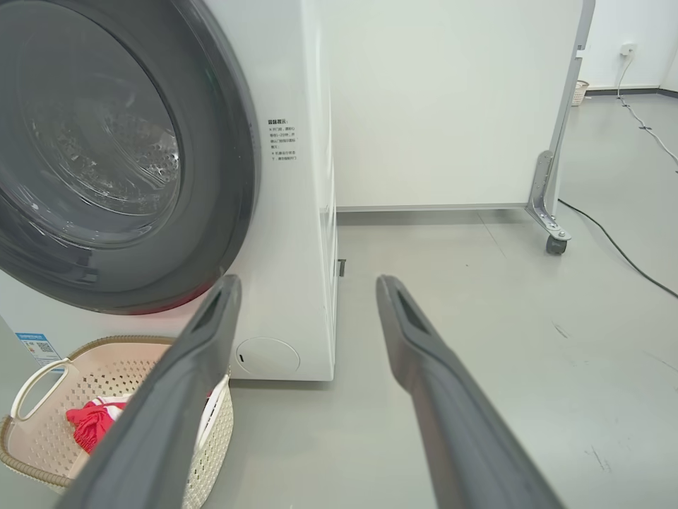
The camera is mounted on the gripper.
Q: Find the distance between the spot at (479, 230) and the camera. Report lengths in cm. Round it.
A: Depth: 112 cm.
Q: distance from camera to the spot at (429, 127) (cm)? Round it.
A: Maybe 97 cm.
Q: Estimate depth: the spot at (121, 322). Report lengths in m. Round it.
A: It's roughly 0.53 m from the lens.
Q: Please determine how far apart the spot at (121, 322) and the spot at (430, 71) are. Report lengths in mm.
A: Around 890 mm, point to point.
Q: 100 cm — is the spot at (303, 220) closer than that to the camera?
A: yes
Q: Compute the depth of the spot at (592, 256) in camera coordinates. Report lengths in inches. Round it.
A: It's about 38 in away.
